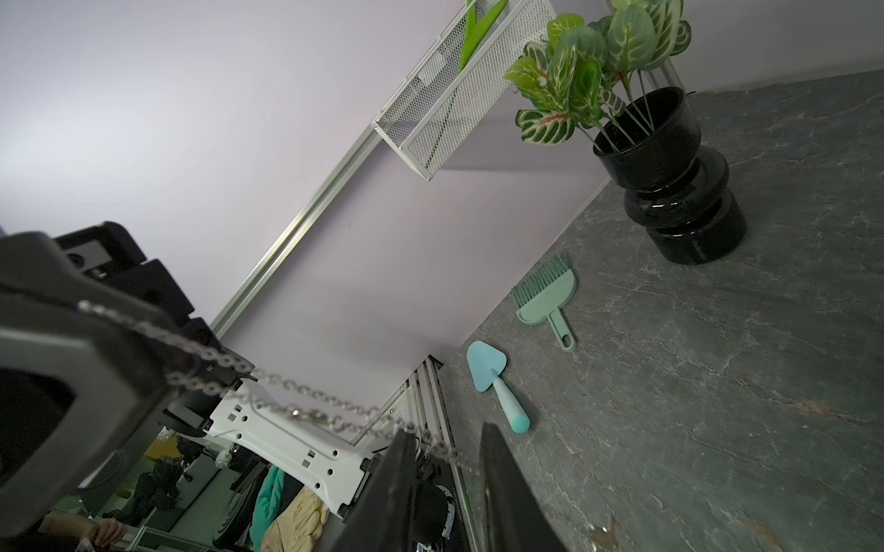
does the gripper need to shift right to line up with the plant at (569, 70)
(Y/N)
Y
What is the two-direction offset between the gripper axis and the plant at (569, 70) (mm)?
right by 119 mm, then up by 114 mm
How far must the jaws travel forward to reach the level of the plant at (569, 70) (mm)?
289 mm
